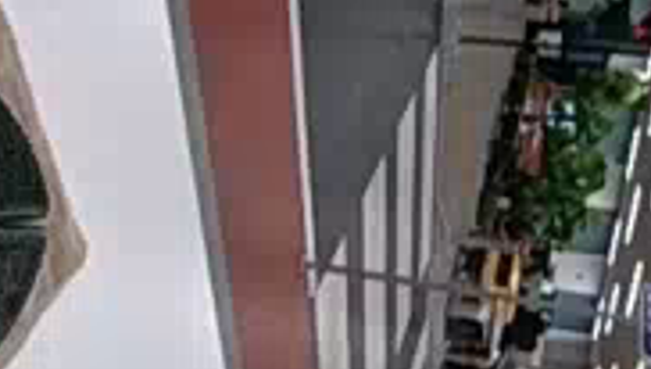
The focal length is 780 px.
> From where this photo was taken, how far away is the spot at pixel [69, 299]?
A) 29 cm
B) 88 cm
C) 17 cm
D) 51 cm
D)
> how far apart the spot at pixel [241, 44] and the spot at pixel [295, 313]
A) 276 cm
B) 150 cm
C) 44 cm
D) 81 cm
B)
> From where this photo was taken, how far away is the spot at pixel [384, 84]?
A) 496 cm
B) 284 cm
A)
> What is the depth value of the spot at pixel [227, 256]?
A) 623 cm
B) 286 cm
C) 131 cm
B)
> please estimate depth for the spot at pixel [241, 44]
A) 276 cm
B) 454 cm
A)
> Tell me if the spot at pixel [445, 37] is beyond 290 cm from the camera.
A) Yes
B) No
A)
